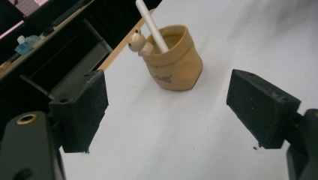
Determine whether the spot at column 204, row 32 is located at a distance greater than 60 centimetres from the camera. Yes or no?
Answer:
no
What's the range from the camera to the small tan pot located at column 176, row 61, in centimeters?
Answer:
roughly 21.5 centimetres
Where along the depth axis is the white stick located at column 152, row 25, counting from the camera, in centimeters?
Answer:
roughly 24.7 centimetres
